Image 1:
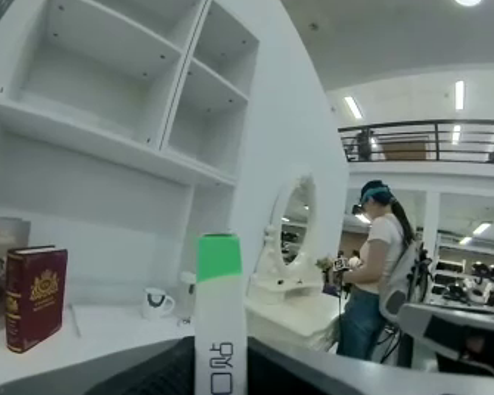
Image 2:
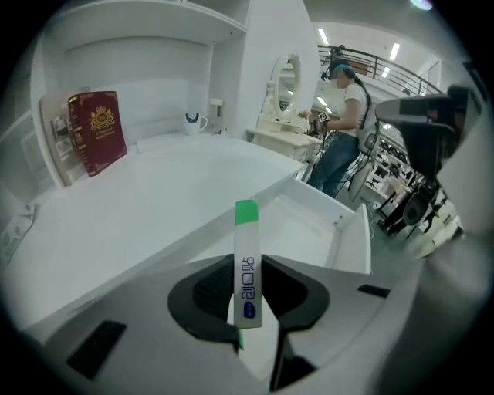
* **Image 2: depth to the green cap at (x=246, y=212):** 11.1 centimetres
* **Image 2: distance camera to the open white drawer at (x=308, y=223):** 34.2 centimetres
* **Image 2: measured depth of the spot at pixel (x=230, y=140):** 48.2 centimetres
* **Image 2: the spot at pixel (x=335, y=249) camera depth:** 27.4 centimetres
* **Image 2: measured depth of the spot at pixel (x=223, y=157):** 32.4 centimetres
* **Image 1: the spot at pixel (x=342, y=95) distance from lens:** 553.6 centimetres
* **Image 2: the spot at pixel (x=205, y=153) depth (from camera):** 33.3 centimetres
